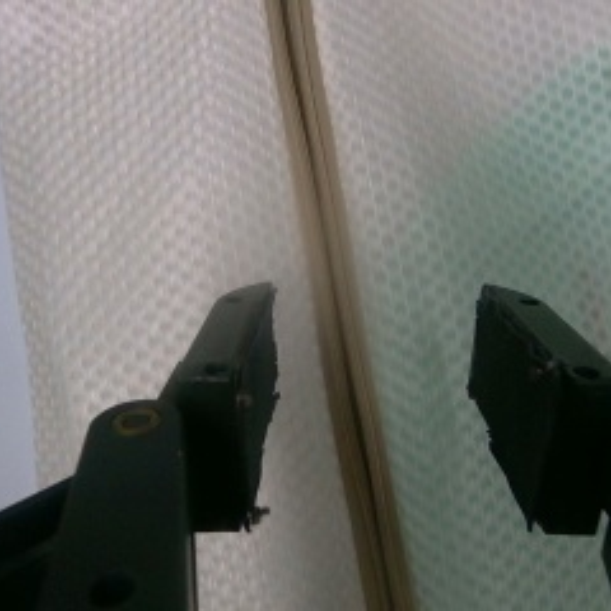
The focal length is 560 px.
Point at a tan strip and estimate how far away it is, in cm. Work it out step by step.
Location: (352, 400)
Edge pixels: (318, 309), (358, 302)
Apparent span = sqrt((358 - 318)^2 + (309 - 302)^2) = 41 px
Real span ≈ 1.1 cm
Distance = focal length * real span / apparent span = 560 * 1.1 / 41 = 15.0 cm
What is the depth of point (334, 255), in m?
0.145
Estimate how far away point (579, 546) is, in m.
0.134
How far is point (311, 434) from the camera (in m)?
0.145
